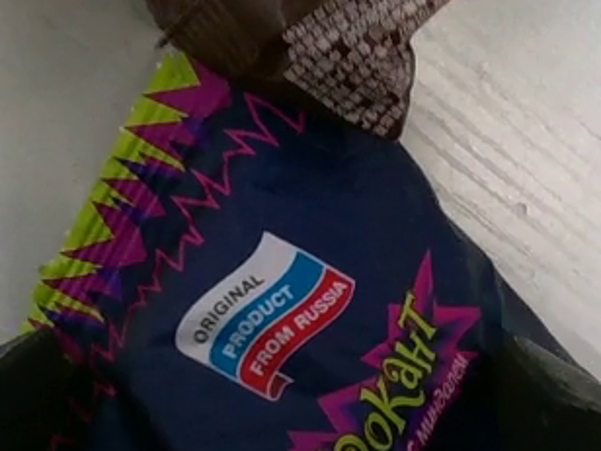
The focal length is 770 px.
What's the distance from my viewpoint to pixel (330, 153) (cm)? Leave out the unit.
12.5
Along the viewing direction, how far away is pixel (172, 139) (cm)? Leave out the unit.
12.7
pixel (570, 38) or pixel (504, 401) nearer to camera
pixel (504, 401)
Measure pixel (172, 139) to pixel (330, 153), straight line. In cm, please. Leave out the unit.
2.6
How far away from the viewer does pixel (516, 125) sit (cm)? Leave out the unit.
15.3
